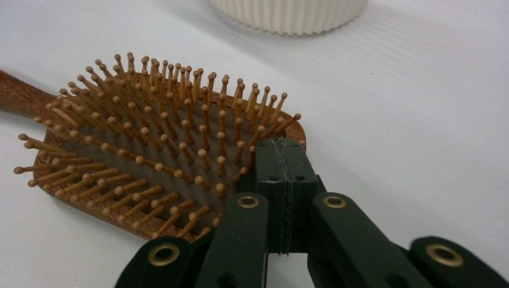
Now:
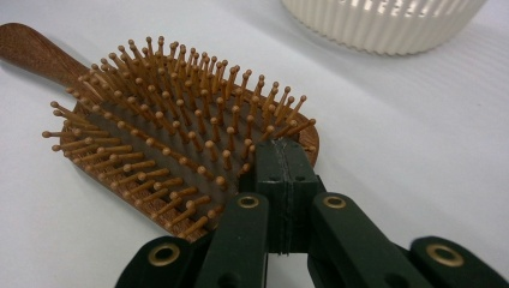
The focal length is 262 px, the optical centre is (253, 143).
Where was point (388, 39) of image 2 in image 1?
[301, 19]
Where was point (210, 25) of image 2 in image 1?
[146, 22]
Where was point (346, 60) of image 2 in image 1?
[269, 43]
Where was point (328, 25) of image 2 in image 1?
[249, 12]
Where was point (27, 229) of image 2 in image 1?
out of view
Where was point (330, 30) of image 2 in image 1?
[252, 17]
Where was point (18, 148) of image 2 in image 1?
out of view
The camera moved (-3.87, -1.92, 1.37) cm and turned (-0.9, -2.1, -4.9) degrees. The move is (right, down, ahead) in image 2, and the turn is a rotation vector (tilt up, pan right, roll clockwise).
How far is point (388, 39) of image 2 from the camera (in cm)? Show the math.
In image 1: (301, 19)
Lens distortion: small
With the camera's turn undone = (301, 19) rotated by (0.9, 2.1, 4.9) degrees = (322, 18)
Shift in x = 322 − 388 = -66 px
Pixels from centre = 322 − 253 = 69 px
Depth = (focal length × move right − pixels from centre × move ahead) ÷ shift = (262 × (-3.87) − 69 × 1.37) ÷ (-66) = (-1013.94 − 94.53) ÷ (-66) = -1108.47 ÷ (-66) = 16.8 cm
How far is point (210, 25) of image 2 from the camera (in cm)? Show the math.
In image 1: (146, 22)
Lens distortion: small
With the camera's turn undone = (146, 22) rotated by (0.9, 2.1, 4.9) degrees = (167, 10)
Shift in x = 167 − 210 = -43 px
Pixels from centre = 167 − 253 = -86 px
Depth = (focal length × move right − pixels from centre × move ahead) ÷ shift = (262 × (-3.87) − (-86) × 1.37) ÷ (-43) = (-1013.94 − (-117.82)) ÷ (-43) = -896.12 ÷ (-43) = 20.8 cm
